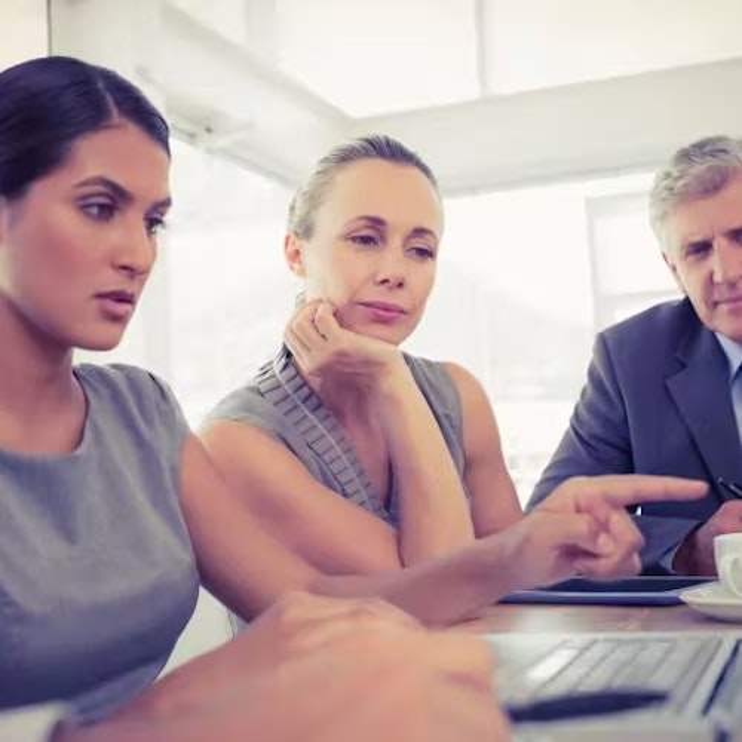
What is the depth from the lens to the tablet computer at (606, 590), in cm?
116.0
